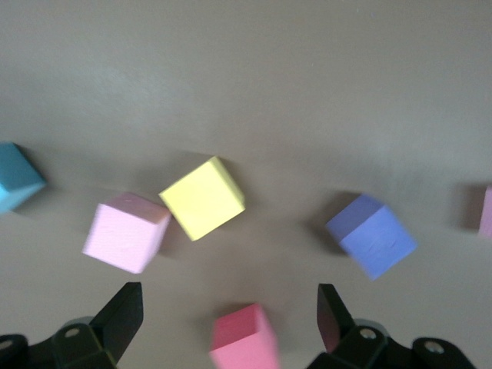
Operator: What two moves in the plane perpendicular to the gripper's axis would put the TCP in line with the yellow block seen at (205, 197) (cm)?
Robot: left: 3.3 / up: 4.0
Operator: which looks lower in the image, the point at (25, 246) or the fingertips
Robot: the fingertips
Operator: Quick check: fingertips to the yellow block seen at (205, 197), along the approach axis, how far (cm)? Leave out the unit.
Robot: 13.7
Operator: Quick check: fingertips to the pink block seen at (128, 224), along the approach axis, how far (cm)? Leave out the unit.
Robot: 14.2
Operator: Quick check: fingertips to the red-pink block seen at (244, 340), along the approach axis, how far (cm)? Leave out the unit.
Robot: 16.0
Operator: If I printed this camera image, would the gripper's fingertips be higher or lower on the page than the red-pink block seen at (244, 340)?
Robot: higher
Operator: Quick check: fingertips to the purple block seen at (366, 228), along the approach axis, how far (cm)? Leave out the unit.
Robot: 14.6
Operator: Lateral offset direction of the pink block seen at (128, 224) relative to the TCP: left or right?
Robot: left
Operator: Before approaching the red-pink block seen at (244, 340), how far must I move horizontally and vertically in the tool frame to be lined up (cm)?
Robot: right: 0.6 / down: 12.4
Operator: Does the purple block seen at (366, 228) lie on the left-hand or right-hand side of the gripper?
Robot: right
